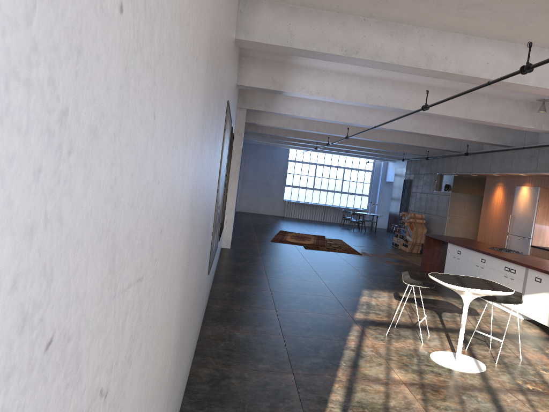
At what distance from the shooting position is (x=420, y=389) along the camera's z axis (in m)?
4.57

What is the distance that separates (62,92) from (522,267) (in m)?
8.66

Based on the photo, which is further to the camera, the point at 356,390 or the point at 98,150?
the point at 356,390

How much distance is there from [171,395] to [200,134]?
153cm

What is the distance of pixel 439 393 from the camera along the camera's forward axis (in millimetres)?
4539

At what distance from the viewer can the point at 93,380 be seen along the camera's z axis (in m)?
0.96

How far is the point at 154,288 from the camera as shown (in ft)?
5.39

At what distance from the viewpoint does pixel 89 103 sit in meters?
0.75

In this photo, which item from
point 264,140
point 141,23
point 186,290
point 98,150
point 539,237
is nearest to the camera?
point 98,150

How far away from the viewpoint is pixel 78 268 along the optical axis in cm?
78

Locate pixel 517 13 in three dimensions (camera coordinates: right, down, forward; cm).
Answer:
(245, -223, 523)

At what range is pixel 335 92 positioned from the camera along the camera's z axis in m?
8.86

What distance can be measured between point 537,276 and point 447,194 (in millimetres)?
7616

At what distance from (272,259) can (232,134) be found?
3.00 meters

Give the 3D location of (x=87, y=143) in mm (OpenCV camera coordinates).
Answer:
(-331, -116, 757)

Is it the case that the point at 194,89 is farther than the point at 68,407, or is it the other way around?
the point at 194,89

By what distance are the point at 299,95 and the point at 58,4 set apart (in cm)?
865

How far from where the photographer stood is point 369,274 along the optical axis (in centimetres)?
1064

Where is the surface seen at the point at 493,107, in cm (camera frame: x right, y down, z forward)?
(387, -212, 924)

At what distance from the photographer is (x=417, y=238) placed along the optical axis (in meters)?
15.7

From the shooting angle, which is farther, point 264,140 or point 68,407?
point 264,140

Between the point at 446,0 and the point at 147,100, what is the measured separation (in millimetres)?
4880

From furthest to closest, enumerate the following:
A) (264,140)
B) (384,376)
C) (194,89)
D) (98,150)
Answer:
1. (264,140)
2. (384,376)
3. (194,89)
4. (98,150)
